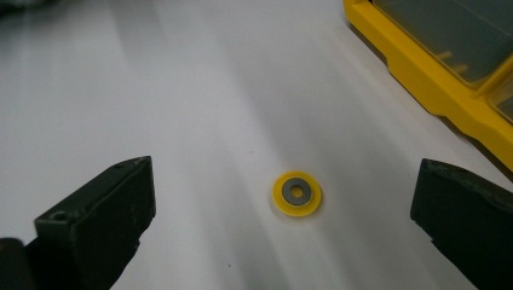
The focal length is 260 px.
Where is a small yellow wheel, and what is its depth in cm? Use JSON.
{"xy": [297, 190], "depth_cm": 16.3}
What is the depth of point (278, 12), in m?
0.26
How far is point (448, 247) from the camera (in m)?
0.07
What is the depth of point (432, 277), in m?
0.14
